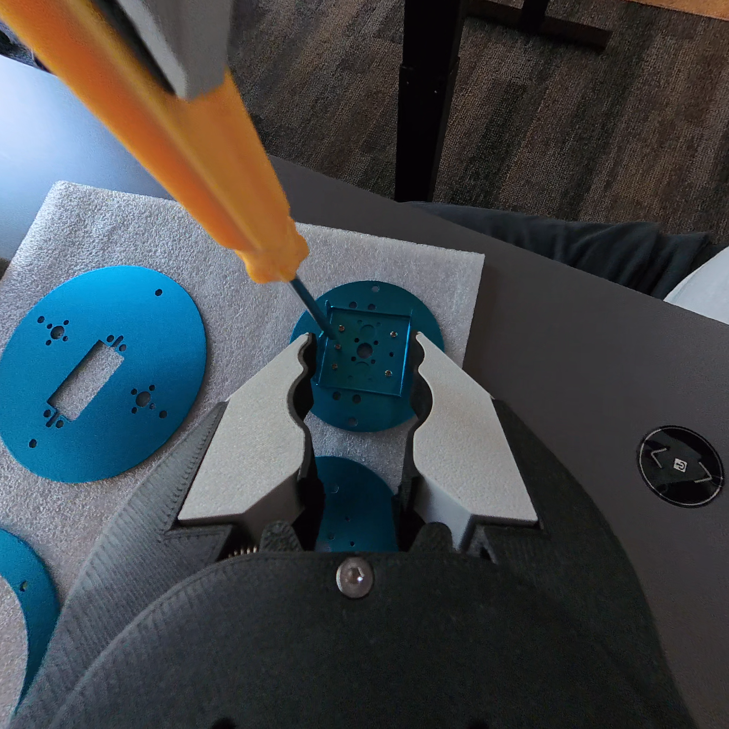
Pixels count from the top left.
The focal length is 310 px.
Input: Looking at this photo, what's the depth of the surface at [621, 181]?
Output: It's 964 mm away.
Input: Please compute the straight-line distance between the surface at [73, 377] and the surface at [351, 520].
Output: About 169 mm apart.
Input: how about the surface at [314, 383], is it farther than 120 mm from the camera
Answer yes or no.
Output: yes
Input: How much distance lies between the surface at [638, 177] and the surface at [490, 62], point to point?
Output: approx 669 mm
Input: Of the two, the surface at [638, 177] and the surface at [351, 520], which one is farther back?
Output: Probably the surface at [638, 177].
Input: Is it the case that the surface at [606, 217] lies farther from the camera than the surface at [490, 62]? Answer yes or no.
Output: no
